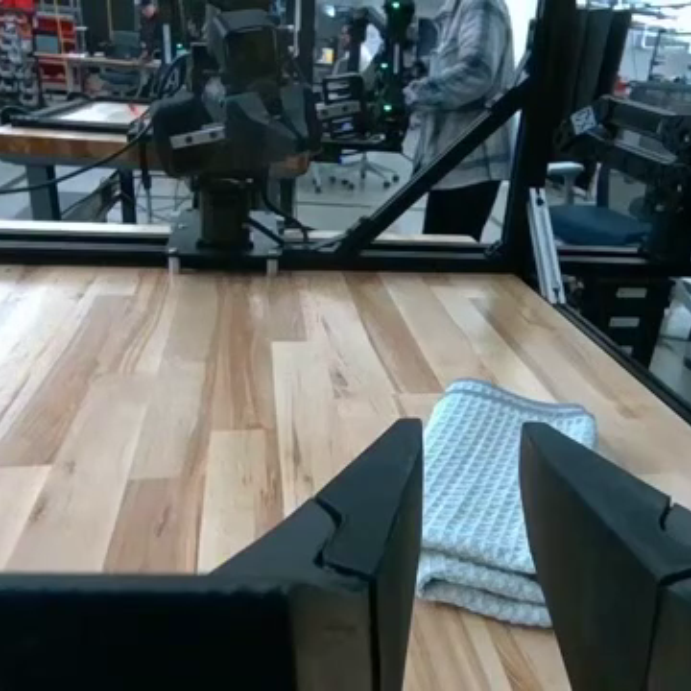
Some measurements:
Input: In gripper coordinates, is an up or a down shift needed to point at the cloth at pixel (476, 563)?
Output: Shift down.
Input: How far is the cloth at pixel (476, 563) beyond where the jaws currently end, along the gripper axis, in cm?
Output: Roughly 15.4 centimetres ahead of the tips.
